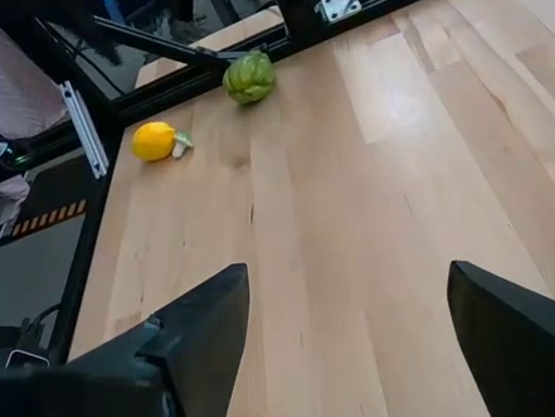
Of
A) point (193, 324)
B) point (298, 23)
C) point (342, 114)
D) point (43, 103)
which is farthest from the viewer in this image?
point (43, 103)

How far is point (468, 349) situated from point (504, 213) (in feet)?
0.959

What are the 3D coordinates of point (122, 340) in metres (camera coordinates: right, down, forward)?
(-0.025, 0.022, 0.069)

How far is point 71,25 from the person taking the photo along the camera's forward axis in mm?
584

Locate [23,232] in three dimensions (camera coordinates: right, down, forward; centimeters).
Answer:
(-137.6, 13.1, 231.2)

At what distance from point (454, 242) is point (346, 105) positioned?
24.0 centimetres

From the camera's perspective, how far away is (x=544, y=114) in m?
0.381

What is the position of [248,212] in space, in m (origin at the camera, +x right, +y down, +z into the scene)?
(-0.032, 0.004, 0.471)

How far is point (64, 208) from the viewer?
89.89 inches

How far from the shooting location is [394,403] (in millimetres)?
290

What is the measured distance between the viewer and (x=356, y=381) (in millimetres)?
311

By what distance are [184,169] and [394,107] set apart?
0.946 feet

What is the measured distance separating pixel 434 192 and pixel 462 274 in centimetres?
30.9

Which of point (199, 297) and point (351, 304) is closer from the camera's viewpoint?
point (199, 297)

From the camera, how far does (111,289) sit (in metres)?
0.491

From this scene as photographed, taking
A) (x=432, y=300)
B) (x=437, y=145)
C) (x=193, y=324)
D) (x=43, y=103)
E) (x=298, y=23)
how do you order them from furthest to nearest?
(x=43, y=103) → (x=298, y=23) → (x=437, y=145) → (x=432, y=300) → (x=193, y=324)

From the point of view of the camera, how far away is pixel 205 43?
78.0 cm

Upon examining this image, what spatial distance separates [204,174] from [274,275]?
0.203 meters

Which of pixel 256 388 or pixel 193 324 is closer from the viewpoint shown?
pixel 193 324

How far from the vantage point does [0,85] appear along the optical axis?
2781 millimetres

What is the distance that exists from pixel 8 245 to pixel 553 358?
2.694 meters

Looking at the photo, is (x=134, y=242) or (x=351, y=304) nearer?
(x=351, y=304)

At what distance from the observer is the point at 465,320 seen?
0.304ft
